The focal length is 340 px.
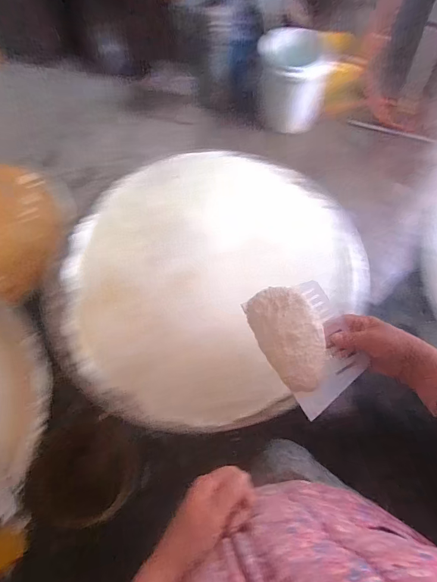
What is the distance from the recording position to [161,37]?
1839 mm

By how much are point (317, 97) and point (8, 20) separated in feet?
5.82

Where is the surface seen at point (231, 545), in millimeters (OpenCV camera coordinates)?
(11, 225, 295)

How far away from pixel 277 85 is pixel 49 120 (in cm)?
149.2

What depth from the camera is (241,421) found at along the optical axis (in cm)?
56.1

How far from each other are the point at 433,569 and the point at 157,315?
18.87 inches

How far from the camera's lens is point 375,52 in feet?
5.42

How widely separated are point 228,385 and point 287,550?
0.31m

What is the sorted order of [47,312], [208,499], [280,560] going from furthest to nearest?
1. [47,312]
2. [208,499]
3. [280,560]

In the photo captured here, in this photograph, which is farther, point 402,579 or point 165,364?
point 165,364

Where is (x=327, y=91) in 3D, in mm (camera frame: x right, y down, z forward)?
(579, -1061, 1785)

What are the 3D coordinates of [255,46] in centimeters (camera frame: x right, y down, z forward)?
(18.7, -125.3, 171.4)

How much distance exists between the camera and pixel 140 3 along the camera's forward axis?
5.729 feet

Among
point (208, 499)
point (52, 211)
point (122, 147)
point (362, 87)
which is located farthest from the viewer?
point (122, 147)

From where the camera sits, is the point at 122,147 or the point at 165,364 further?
the point at 122,147

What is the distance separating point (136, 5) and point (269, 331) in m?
2.07

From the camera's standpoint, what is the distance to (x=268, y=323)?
484 millimetres

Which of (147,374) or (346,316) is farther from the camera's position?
(147,374)

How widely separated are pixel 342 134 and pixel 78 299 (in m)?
1.76

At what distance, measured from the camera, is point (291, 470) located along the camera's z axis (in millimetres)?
533

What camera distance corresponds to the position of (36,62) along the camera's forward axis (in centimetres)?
201.2

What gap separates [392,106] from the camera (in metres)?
1.76

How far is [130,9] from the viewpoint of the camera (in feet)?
5.79
